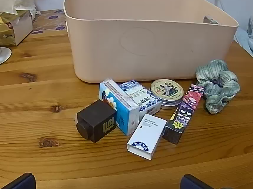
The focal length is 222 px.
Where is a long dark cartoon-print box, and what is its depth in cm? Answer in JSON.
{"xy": [185, 113], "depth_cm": 28.7}
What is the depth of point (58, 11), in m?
0.644
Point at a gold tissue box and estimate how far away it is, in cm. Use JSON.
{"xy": [11, 25], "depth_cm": 43.3}
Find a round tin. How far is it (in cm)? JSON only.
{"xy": [167, 90], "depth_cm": 32.6}
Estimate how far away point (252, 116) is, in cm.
32.3
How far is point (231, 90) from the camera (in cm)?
28.1
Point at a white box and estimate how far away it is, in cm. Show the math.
Location: (147, 137)
Edges: (135, 131), (159, 140)
Apparent size = sqrt((159 - 135)^2 + (140 - 131)^2) = 26 px
Physical size: about 3.2 cm
Depth = focal length * physical size / apparent size = 222 * 3.2 / 26 = 27.3 cm
